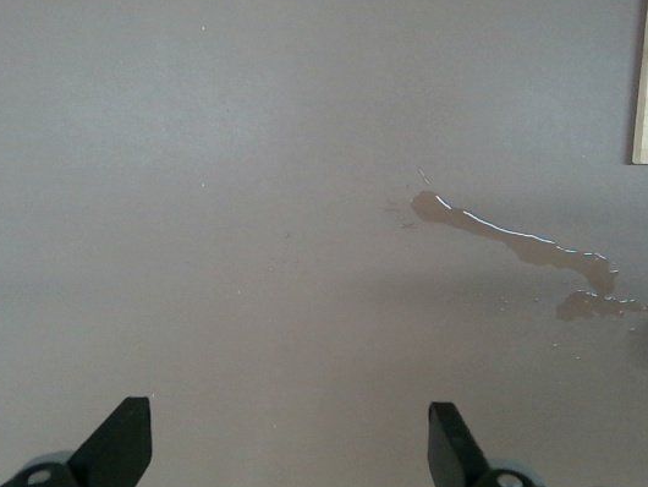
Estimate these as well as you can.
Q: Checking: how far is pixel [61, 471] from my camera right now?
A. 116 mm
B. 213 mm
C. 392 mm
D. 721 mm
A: A. 116 mm
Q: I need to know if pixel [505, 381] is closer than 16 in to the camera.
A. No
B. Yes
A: A. No
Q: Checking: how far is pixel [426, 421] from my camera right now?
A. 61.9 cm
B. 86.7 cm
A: A. 61.9 cm
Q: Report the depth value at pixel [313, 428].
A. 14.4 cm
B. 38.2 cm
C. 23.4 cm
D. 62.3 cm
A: D. 62.3 cm
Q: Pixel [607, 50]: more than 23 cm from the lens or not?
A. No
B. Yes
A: B. Yes
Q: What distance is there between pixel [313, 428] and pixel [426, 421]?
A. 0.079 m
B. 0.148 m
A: B. 0.148 m
